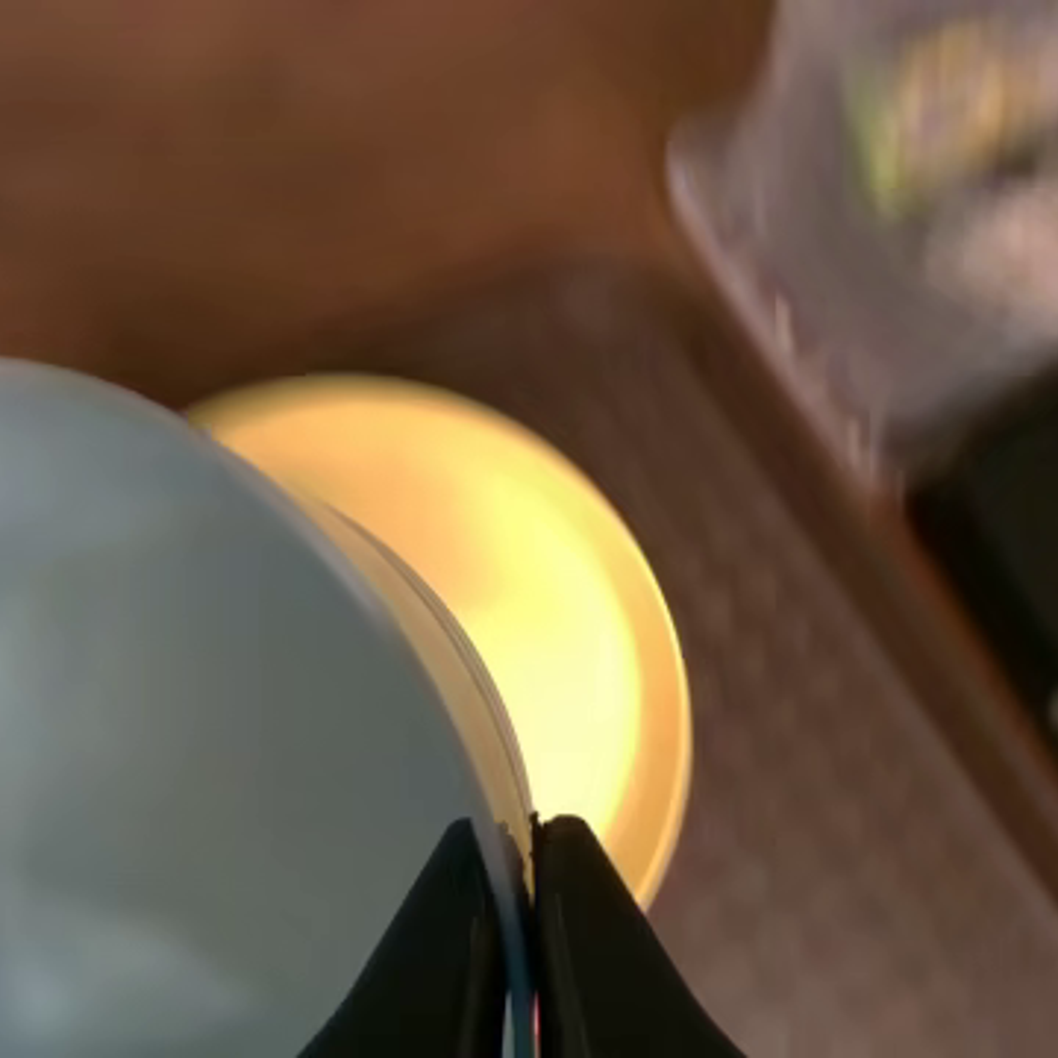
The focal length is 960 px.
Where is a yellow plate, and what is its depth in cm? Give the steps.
Position in the image: (380, 445)
Opposite edges: (326, 376), (687, 787)
Size in the image = √((687 − 326)² + (787 − 376)²) = 547 px
True size ≈ 16.2 cm
Distance from the camera = focal length × true size / size in the image = 960 × 16.2 / 547 = 28.4 cm
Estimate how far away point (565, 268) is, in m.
0.324
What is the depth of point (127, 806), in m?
0.125
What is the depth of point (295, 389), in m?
0.295
